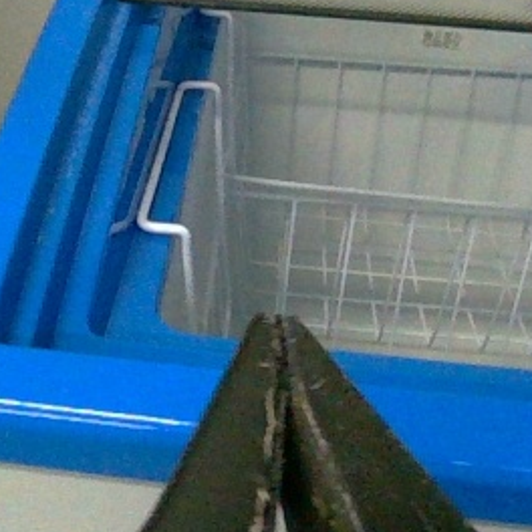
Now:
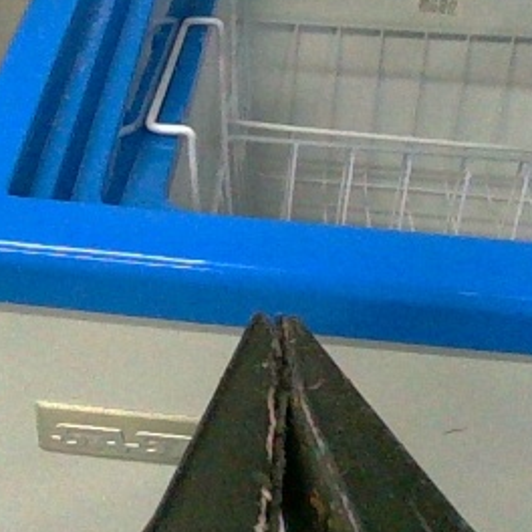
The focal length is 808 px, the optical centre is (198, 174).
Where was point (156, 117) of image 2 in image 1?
[148, 212]
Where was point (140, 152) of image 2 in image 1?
[130, 252]
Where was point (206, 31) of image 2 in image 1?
[202, 98]
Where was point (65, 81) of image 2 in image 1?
[50, 189]
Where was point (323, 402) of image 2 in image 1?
on the gripper
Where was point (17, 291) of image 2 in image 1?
out of view
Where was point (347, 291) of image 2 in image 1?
hidden
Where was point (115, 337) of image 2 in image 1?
[101, 493]
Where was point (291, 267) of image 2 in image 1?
hidden
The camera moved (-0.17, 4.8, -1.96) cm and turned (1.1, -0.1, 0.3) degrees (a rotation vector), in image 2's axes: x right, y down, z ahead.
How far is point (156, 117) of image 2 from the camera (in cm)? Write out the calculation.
Same point in image 1: (148, 212)
Lens distortion: small
With the camera's turn undone = (148, 212) rotated by (-1.1, 0.1, -0.3) degrees = (150, 228)
Parallax in y = 228 − 117 = 111 px
Pixels from centre = 228 − 174 = 54 px
Depth = (focal length × move down − pixels from centre × move ahead) ÷ parallax = (808 × 4.8 − 54 × (-1.96)) ÷ 111 = (3878.4 − (-105.84)) ÷ 111 = 3984.24 ÷ 111 = 35.9 cm
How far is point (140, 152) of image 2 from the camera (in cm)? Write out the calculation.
Same point in image 1: (130, 252)
Lens distortion: small
With the camera's turn undone = (130, 252) rotated by (-1.1, 0.1, -0.3) degrees = (132, 268)
Parallax in y = 268 − 152 = 116 px
Pixels from centre = 268 − 174 = 94 px
Depth = (focal length × move down − pixels from centre × move ahead) ÷ parallax = (808 × 4.8 − 94 × (-1.96)) ÷ 116 = (3878.4 − (-184.24)) ÷ 116 = 4062.64 ÷ 116 = 35.0 cm
